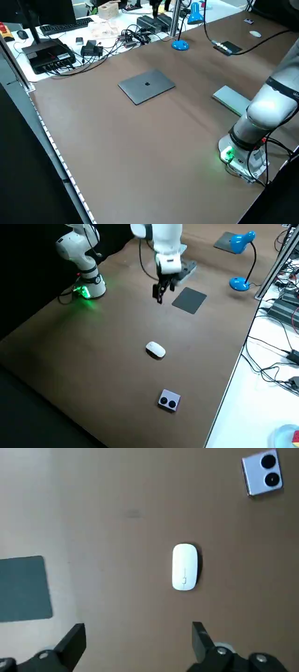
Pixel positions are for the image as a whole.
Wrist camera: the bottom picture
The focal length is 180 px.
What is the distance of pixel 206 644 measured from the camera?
0.107 metres

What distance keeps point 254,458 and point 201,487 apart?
131 millimetres

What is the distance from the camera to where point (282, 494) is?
0.416 m

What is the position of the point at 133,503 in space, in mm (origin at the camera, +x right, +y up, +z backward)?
(-40, 136, -427)

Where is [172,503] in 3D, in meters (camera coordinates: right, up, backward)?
(0.054, 0.135, -0.425)

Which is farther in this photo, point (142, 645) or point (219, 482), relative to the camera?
point (142, 645)

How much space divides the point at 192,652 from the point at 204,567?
0.727ft

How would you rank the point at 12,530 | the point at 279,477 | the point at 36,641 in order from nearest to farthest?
the point at 279,477
the point at 12,530
the point at 36,641

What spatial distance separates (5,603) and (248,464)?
0.682m

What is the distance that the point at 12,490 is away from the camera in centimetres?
43.2

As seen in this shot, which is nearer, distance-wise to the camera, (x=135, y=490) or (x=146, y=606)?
(x=135, y=490)

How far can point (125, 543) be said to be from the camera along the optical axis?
437 millimetres

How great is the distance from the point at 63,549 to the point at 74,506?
0.108 metres

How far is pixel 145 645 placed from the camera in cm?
46.2

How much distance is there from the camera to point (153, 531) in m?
0.433

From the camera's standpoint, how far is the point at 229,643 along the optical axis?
456mm

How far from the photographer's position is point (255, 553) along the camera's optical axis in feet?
1.414
